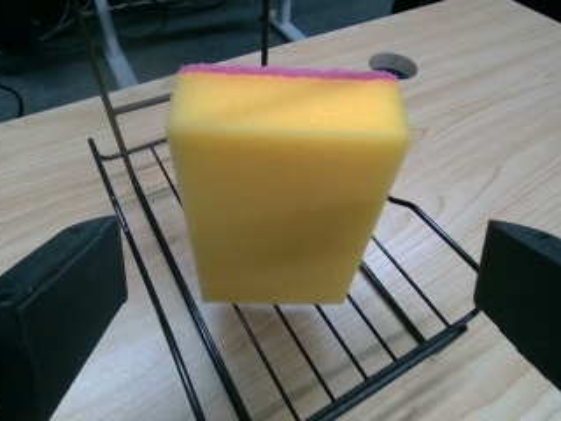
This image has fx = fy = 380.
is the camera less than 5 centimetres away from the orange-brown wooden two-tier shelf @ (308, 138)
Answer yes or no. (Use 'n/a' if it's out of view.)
n/a
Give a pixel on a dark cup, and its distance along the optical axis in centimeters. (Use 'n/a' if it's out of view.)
n/a
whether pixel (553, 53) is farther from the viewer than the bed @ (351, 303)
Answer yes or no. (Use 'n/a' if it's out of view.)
n/a
